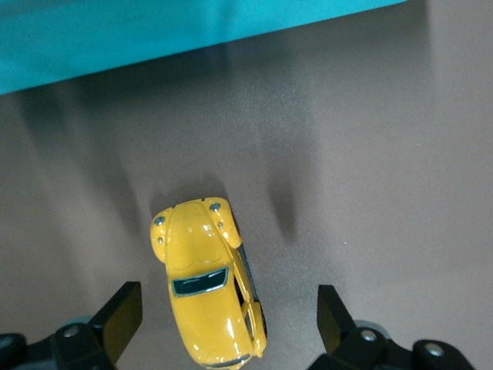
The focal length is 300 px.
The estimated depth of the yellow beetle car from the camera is 6 in.
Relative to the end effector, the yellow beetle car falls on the left.
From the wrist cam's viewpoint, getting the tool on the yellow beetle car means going up.
